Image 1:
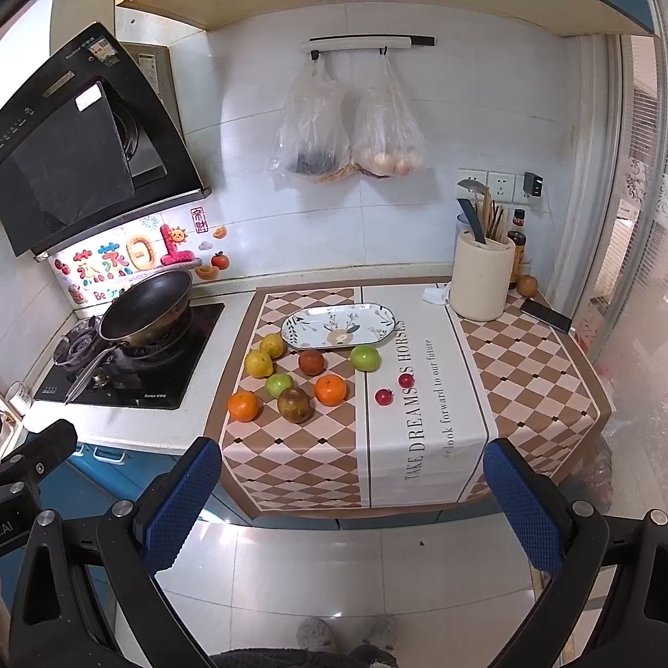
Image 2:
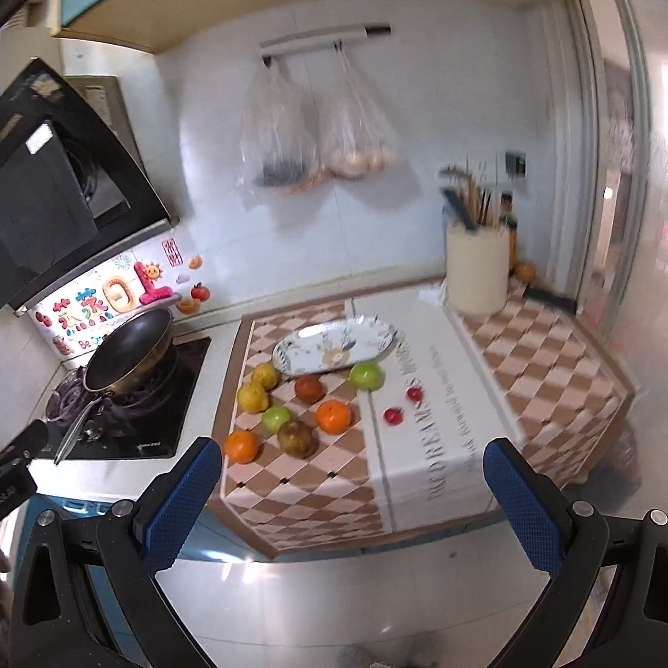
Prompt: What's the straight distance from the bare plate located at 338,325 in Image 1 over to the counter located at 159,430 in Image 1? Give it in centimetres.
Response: 50.7 cm

